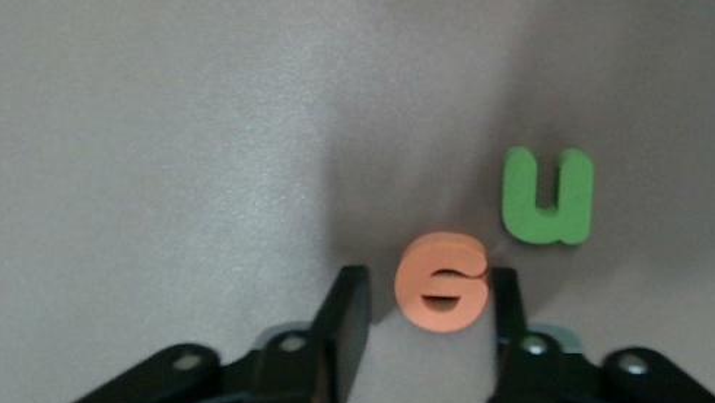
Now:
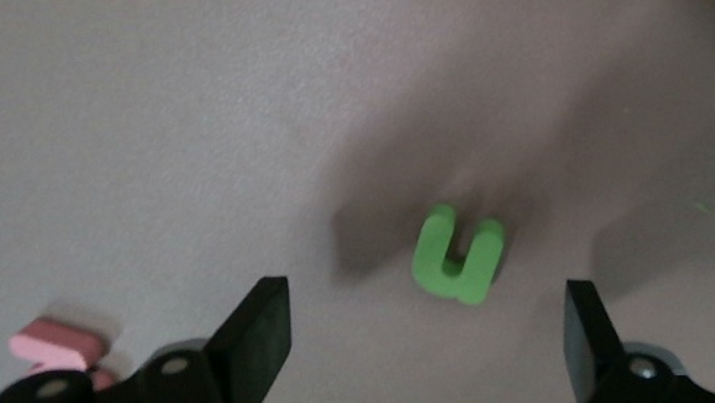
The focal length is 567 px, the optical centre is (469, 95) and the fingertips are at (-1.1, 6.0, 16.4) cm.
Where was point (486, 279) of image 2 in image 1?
[586, 211]
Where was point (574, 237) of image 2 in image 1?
[660, 140]
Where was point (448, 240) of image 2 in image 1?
[534, 182]
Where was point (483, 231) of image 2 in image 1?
[568, 162]
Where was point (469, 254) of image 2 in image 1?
[560, 190]
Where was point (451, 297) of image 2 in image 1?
[553, 240]
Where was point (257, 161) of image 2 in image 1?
[312, 157]
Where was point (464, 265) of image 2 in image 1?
[558, 202]
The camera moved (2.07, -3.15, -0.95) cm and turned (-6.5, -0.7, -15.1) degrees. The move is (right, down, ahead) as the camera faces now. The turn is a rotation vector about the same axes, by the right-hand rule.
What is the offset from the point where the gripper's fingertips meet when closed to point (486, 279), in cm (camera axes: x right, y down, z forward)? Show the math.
Same point in image 1: (586, 211)
Lens distortion: small
Without the rotation = (586, 211) rotated by (6.5, 0.7, 15.1) degrees = (565, 173)
Shift in y = 173 - 279 = -106 px
Pixels from centre = 173 - 95 = 78 px
Depth = (focal length × move down - pixels from centre × move ahead) / shift = (567 × (-3.15) - 78 × (-0.95)) / (-106) = (-1786.05 - (-74.1)) / (-106) = -1711.95 / (-106) = 16.2 cm
Right of the camera = (x - centre x) × depth / focal length = (486 - 469) × 16.2 / 567 = 0.5 cm
Down from the camera = (y - centre y) × depth / focal length = (279 - 95) × 16.2 / 567 = 5.3 cm
Offset = (right, down, depth) - fingertips = (0.5, 5.3, 16.2) - (-1.1, 6.0, 16.4) = (1.6, -0.7, -0.2) cm
Would the fingertips close on that exact spot? yes
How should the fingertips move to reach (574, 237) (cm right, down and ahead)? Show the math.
Same point in image 1: (660, 140)
Lens distortion: small
Without the rotation = (660, 140) rotated by (6.5, 0.7, 15.1) degrees = (656, 125)
Shift in y = 125 - 237 = -112 px
Pixels from centre = 125 - 95 = 30 px
Depth = (focal length × move down - pixels from centre × move ahead) / shift = (567 × (-3.15) - 30 × (-0.95)) / (-112) = (-1786.05 - (-28.5)) / (-112) = -1757.55 / (-112) = 15.7 cm
Right of the camera = (x - centre x) × depth / focal length = (574 - 469) × 15.7 / 567 = 2.9 cm
Down from the camera = (y - centre y) × depth / focal length = (237 - 95) × 15.7 / 567 = 3.9 cm
Offset = (right, down, depth) - fingertips = (2.9, 3.9, 15.7) - (-1.1, 6.0, 16.4) = (4.0, -2.1, -0.7) cm
Would the fingertips close on that exact spot? no
